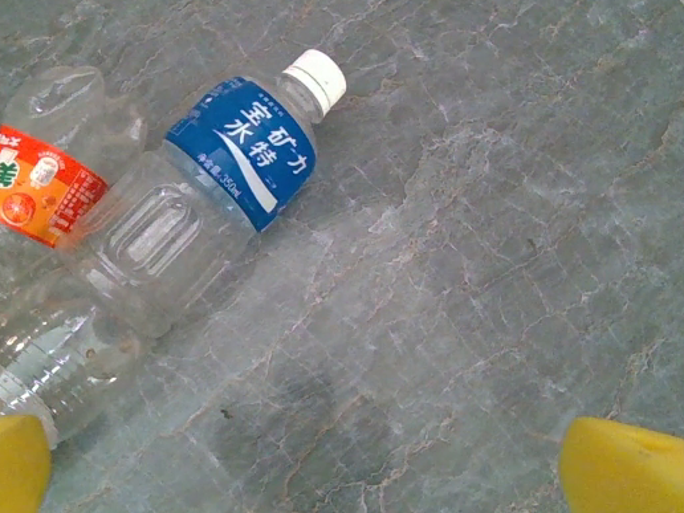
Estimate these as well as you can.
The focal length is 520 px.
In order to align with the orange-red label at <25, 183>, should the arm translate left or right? left
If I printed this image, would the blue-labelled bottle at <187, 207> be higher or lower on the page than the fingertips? higher
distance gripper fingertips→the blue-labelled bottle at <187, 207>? ~15.2 cm
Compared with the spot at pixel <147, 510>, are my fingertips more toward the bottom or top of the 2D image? top
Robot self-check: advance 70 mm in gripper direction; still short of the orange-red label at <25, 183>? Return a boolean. true
